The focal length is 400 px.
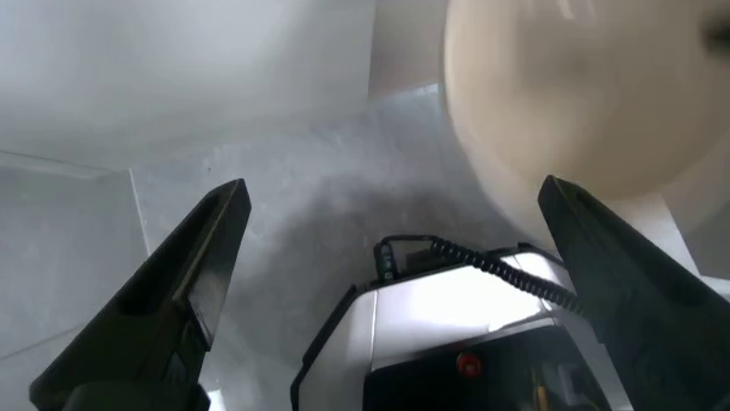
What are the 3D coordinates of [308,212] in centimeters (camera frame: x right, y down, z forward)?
(-10.0, 1.2, 71.2)

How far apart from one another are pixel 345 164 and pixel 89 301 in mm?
433

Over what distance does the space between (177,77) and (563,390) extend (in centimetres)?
52.3

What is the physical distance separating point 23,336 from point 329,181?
1.504 feet

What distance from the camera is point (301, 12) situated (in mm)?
299

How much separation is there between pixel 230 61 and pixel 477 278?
13.70 inches

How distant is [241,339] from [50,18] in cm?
59.7

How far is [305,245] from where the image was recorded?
2.343 ft

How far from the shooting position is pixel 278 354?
2.357 feet

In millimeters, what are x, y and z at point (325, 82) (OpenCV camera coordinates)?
(-44, -140, 452)

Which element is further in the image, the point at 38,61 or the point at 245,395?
the point at 245,395

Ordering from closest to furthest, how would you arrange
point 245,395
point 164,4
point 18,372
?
point 164,4 < point 18,372 < point 245,395

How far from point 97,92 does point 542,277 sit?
49.5 centimetres

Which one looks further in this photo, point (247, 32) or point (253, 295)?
point (253, 295)

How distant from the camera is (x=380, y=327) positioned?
0.47 meters

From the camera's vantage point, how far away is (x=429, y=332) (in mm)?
474

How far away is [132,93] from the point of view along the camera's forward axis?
14.14 inches

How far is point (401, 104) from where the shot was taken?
2.317ft

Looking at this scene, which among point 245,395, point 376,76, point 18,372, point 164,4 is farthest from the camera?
point 245,395

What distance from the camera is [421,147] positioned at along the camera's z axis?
708mm

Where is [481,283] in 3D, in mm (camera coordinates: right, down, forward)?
(137, 91, 466)

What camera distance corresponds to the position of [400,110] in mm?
707
